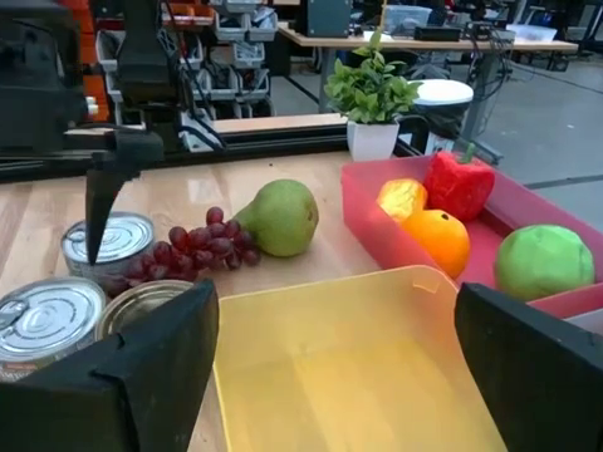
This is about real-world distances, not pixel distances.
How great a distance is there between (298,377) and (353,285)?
82 mm

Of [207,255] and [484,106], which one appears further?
[484,106]

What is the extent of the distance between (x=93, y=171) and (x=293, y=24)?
2.231 meters

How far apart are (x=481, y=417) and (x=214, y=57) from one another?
221.3 centimetres

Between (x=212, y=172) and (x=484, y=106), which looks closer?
(x=212, y=172)

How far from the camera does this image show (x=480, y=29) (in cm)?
243.0

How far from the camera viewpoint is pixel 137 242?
1.231 feet

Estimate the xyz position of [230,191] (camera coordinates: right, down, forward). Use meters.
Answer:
(-0.096, -0.046, 0.546)

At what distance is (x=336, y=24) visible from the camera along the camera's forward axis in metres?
2.106

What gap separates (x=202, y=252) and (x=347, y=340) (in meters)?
0.149

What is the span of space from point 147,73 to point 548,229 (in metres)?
0.477

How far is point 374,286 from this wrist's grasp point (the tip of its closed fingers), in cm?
21.2

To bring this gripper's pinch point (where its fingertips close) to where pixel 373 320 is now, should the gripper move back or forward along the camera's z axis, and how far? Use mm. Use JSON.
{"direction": "forward", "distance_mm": 223}

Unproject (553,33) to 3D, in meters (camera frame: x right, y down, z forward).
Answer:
(1.634, -1.252, 2.633)

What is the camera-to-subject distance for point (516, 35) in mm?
2535

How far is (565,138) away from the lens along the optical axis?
3059 mm

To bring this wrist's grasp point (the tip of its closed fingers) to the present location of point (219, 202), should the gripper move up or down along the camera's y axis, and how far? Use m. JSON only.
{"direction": "up", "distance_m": 0.048}

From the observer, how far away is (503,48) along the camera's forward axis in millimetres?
2404

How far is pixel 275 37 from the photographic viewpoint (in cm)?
213.8

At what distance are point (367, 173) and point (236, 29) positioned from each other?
177.5 cm

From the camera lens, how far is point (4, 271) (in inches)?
15.21

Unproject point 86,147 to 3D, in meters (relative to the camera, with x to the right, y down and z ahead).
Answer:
(-0.146, -0.053, 0.272)

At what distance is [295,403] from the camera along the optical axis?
290mm

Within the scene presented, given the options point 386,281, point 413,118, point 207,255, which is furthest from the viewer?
point 413,118

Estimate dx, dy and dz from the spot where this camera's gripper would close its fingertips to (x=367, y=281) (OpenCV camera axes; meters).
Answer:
(0.041, 0.024, 0.199)

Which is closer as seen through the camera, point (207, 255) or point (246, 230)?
point (207, 255)

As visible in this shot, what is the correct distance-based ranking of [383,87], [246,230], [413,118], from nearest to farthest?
[246,230] < [383,87] < [413,118]
